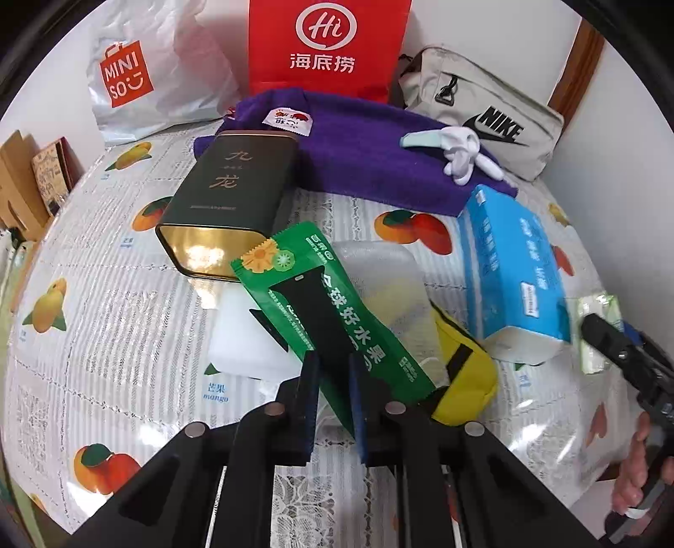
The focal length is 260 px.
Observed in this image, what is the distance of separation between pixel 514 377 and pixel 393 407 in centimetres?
17.2

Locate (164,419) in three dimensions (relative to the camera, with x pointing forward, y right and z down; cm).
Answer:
(12.8, -11.0, 8.3)

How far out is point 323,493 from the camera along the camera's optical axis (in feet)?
0.403

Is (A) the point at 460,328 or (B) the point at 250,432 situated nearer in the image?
(B) the point at 250,432

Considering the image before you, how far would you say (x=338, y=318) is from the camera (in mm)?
125

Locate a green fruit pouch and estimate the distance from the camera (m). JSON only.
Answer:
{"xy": [353, 309], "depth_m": 0.130}

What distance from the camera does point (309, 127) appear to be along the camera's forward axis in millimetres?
297

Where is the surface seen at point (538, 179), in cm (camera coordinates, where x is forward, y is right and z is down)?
(40.5, 46.7, -25.8)

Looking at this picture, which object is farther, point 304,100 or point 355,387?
point 304,100

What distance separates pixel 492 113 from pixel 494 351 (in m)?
0.394

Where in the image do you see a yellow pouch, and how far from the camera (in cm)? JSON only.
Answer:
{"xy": [463, 371], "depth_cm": 13.9}

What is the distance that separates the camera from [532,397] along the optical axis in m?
0.166

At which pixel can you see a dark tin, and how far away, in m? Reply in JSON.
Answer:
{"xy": [227, 202], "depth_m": 0.140}

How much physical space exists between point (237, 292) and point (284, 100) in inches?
12.78

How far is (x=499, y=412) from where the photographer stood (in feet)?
0.519

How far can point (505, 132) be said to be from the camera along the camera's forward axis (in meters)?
0.307

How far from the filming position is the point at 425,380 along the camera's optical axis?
0.129 meters

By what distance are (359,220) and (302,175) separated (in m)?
0.070

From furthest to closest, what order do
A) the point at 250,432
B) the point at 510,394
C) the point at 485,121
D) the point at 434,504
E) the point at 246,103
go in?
the point at 485,121 > the point at 246,103 > the point at 510,394 > the point at 250,432 > the point at 434,504

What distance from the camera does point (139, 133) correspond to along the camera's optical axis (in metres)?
0.259
